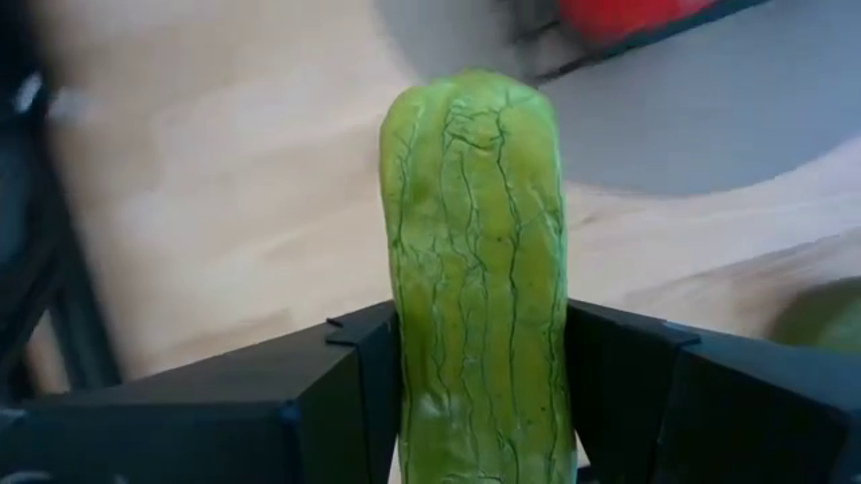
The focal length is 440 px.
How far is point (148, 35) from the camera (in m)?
0.259
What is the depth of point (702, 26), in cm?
25.6
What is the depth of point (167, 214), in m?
0.263
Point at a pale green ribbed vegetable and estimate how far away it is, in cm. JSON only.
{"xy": [474, 202], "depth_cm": 8.4}
